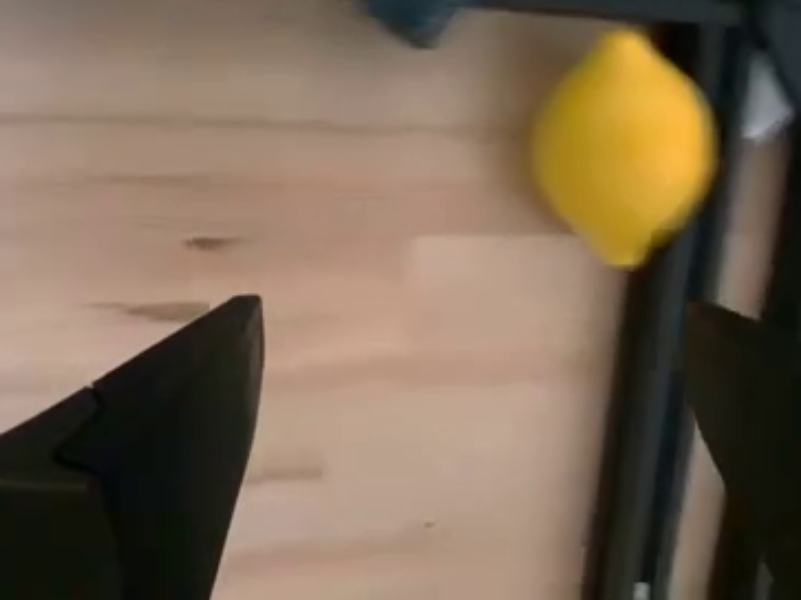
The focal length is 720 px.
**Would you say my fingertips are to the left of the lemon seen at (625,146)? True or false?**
True

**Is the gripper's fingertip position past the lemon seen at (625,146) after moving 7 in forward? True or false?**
True

